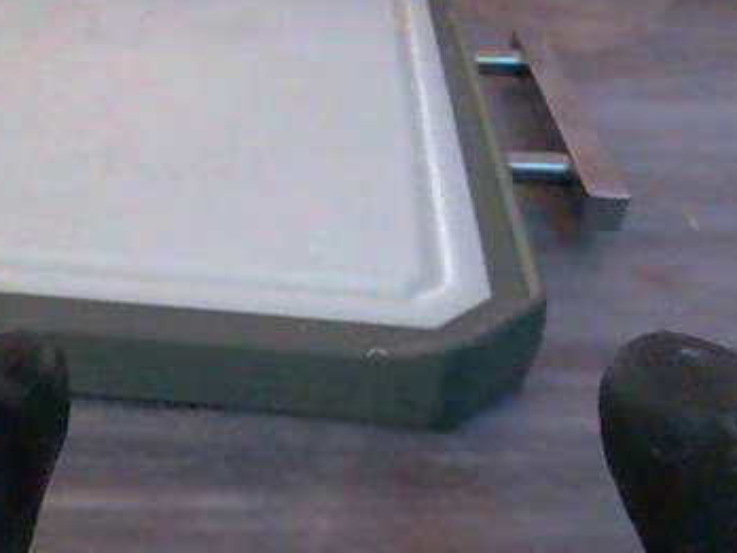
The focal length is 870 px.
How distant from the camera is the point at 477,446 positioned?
0.17m

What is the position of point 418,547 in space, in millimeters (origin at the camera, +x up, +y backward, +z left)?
(-47, -147, -8)

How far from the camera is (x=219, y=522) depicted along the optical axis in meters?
0.15

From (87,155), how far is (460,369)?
11.3 cm

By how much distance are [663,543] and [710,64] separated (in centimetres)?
33.9

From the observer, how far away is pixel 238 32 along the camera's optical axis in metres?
0.31

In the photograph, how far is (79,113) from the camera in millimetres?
238

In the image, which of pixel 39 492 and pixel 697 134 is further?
pixel 697 134

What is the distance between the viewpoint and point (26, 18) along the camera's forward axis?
1.005 feet

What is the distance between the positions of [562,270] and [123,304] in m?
0.12

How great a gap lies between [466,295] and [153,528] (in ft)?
0.25

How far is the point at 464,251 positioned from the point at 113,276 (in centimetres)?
7.5

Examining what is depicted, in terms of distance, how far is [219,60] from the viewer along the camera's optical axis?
28.5 cm

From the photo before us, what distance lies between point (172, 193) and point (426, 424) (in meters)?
0.08

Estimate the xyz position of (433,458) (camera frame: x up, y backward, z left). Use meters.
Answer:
(-0.035, -0.165, -0.012)

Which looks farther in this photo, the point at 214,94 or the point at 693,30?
the point at 693,30

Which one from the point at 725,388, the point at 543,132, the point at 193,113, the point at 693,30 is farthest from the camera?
the point at 693,30

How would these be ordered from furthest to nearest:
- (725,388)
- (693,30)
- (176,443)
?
1. (693,30)
2. (176,443)
3. (725,388)

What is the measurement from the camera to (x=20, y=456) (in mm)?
81

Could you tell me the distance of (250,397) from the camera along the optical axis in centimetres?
16.5

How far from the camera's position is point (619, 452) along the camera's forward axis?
98mm

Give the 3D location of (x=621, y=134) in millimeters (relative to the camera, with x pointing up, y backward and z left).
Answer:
(48, -310, -86)

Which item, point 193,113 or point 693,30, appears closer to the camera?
point 193,113
